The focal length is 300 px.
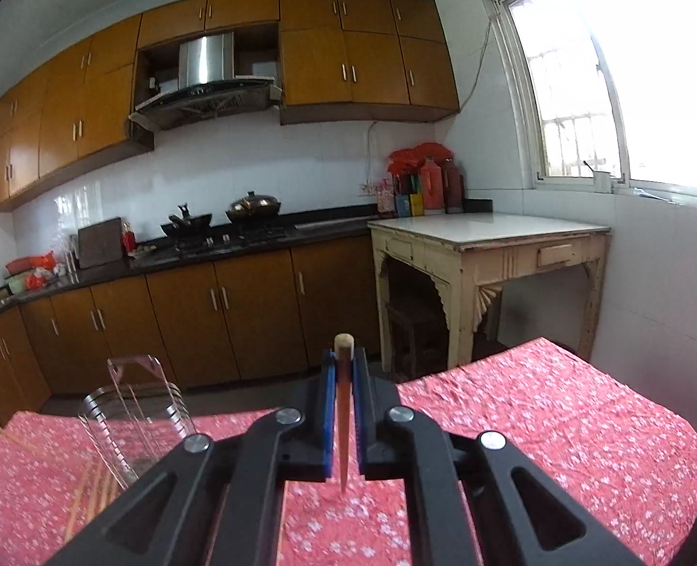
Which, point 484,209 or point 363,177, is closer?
point 484,209

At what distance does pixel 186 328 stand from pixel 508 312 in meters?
1.738

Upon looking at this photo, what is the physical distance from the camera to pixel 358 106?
146.4 cm

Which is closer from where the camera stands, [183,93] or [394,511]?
[394,511]

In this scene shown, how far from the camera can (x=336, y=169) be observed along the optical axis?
181.5 centimetres

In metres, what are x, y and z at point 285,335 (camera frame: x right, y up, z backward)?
(-0.310, -0.259, -1.426)

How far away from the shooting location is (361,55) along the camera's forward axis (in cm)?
132.7

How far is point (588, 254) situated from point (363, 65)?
57.64 inches

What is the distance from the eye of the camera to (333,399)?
0.089 metres

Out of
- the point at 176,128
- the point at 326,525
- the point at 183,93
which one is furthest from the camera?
the point at 176,128

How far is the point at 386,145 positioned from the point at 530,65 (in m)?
1.114

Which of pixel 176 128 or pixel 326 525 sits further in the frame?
pixel 176 128

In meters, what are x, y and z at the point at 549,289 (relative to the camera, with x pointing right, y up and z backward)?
(0.983, -0.031, -1.215)

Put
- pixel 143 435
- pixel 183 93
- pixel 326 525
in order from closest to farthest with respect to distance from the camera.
pixel 326 525 → pixel 143 435 → pixel 183 93

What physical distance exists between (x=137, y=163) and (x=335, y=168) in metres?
1.337

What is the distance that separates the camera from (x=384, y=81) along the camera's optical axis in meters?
1.402

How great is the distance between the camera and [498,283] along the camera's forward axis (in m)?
0.712

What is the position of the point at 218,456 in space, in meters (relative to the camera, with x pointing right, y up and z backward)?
(-0.035, -0.047, -0.065)

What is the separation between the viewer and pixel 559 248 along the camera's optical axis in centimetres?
72.8

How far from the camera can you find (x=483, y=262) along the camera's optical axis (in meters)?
0.680

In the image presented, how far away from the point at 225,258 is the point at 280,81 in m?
1.009

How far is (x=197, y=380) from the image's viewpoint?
4.475 feet

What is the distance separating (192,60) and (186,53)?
71mm
